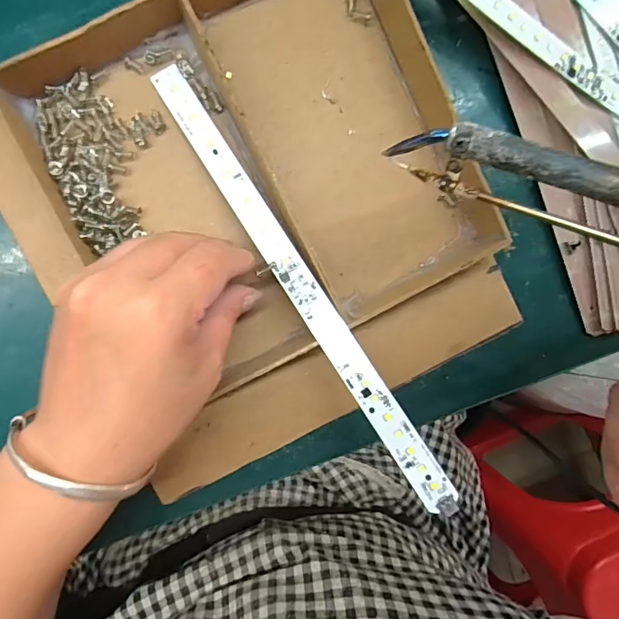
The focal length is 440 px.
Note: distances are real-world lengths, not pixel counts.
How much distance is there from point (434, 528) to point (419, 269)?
248mm

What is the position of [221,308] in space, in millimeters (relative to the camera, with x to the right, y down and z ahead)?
(-45, -1, 221)

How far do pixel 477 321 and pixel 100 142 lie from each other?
0.826 feet

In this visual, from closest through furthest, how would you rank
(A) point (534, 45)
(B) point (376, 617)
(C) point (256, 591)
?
(B) point (376, 617), (C) point (256, 591), (A) point (534, 45)

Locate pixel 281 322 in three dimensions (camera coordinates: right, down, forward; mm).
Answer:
(-18, 8, 270)

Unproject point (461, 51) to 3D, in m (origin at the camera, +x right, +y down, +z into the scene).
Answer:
(0.094, -0.161, 0.282)

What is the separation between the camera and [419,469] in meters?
0.232

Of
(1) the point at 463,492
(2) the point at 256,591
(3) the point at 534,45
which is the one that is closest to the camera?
(2) the point at 256,591

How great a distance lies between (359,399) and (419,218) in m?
0.121

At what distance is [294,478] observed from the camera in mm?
353

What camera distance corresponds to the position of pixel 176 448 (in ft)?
0.878

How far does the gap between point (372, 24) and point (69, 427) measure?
0.274 metres

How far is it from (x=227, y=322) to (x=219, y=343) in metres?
0.014

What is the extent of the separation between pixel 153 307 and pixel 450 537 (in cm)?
35.7

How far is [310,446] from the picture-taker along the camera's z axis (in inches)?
11.19

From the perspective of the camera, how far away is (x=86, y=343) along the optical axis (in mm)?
162

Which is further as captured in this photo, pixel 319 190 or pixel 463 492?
pixel 463 492

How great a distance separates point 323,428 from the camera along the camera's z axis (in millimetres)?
283

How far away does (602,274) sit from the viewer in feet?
0.951

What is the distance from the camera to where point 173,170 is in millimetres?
259

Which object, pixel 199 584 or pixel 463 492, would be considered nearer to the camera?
pixel 199 584

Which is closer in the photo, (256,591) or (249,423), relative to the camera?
(256,591)

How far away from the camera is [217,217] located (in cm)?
26.3
